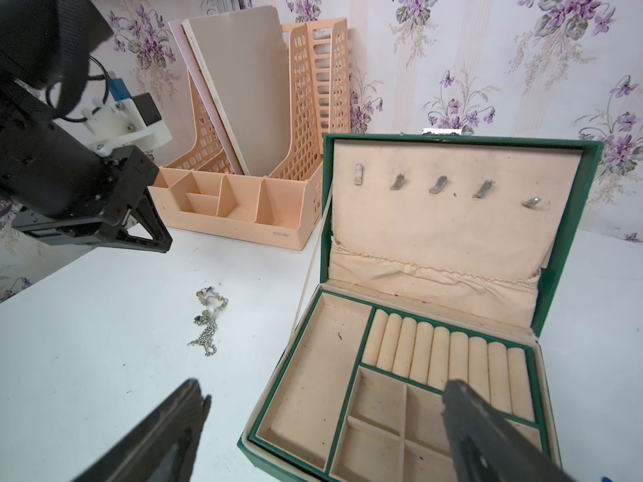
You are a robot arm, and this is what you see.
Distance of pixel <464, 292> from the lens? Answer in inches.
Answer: roughly 11.3 in
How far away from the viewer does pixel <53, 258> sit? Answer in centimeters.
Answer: roughly 51.5 cm
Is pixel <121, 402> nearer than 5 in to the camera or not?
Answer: no
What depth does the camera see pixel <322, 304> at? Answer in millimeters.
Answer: roughly 323 mm
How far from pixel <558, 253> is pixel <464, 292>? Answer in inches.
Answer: roughly 3.3 in
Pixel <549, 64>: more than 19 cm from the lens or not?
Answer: yes
